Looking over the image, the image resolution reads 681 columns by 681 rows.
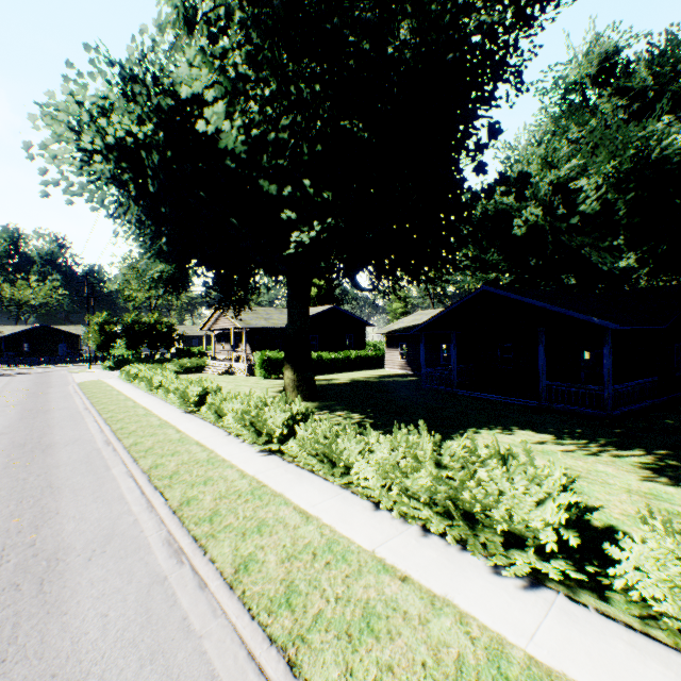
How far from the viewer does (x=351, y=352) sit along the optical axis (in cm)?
3409

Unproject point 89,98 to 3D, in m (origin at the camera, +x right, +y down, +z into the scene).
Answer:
(-8.55, -8.26, 11.62)

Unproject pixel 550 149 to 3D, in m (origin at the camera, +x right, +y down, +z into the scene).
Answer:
(16.46, -14.96, 26.67)

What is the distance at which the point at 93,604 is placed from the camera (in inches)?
177

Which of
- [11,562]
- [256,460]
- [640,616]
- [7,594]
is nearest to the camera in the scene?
[640,616]

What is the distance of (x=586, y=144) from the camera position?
27.8 m

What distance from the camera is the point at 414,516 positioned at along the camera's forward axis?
5.84 metres

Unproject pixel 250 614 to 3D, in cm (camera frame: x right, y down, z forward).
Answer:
(-109, 332, 413)

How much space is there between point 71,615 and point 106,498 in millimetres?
3660

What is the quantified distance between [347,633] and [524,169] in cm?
3442

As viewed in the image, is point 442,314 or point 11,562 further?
point 442,314

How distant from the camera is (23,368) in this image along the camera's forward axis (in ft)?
151

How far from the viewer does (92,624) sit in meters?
4.18

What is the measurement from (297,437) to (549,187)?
29281mm

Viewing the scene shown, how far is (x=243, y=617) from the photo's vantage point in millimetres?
4086

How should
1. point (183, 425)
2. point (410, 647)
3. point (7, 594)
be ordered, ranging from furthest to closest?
point (183, 425) > point (7, 594) > point (410, 647)

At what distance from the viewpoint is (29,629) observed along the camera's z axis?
4.12 metres

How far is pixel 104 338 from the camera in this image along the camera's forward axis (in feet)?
133

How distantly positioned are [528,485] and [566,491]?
507 mm

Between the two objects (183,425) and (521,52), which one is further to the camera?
(183,425)

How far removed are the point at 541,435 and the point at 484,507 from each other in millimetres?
7499

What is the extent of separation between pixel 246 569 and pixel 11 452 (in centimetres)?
1082

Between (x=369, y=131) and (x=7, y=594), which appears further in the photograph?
(x=369, y=131)
